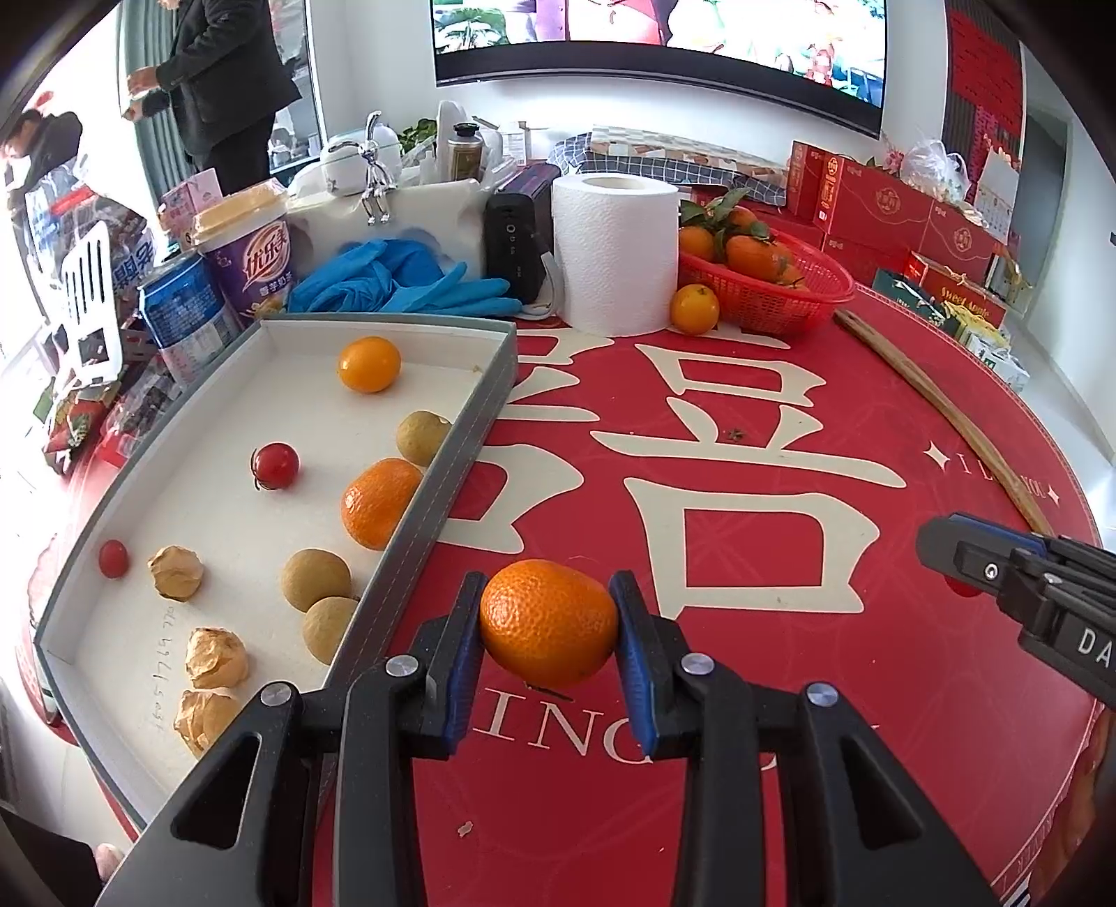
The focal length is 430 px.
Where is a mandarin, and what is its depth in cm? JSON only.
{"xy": [370, 363], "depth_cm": 21.8}
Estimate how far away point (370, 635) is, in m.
0.127
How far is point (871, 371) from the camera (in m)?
0.256
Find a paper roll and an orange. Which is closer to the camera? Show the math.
Paper roll: at (614, 222), depth ≈ 21.2 cm
Orange: at (548, 618), depth ≈ 9.1 cm
Compare the depths: 9.1 < 21.2
Closer to the camera: orange
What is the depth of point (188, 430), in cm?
20.8
